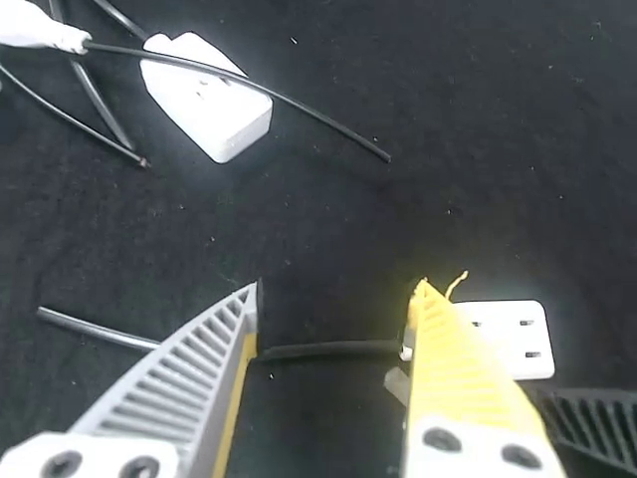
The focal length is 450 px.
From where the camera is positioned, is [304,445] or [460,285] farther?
[460,285]

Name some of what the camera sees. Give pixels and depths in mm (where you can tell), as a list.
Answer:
- outlet socket [507,340]: 167 mm
- black cable [323,349]

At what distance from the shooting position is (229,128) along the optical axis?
0.169 metres

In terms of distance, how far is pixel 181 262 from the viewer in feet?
0.553

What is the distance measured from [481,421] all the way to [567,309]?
14.4cm

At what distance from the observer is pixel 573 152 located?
9.13 inches

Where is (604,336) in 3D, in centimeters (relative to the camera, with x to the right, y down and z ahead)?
(13.1, 4.5, 19.9)

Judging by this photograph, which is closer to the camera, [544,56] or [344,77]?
[344,77]

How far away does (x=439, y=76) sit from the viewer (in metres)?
0.230

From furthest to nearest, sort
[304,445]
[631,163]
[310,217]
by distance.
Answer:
1. [631,163]
2. [310,217]
3. [304,445]

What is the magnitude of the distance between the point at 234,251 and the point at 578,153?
0.183m

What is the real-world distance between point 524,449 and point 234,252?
122 mm

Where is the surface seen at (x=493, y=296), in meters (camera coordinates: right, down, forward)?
(0.079, 0.027, 0.193)

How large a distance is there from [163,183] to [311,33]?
0.350ft

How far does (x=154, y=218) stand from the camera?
0.172m

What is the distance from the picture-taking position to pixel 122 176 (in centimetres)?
17.5

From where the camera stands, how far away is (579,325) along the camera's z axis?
0.198 metres

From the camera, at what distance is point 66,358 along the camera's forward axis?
0.150 meters
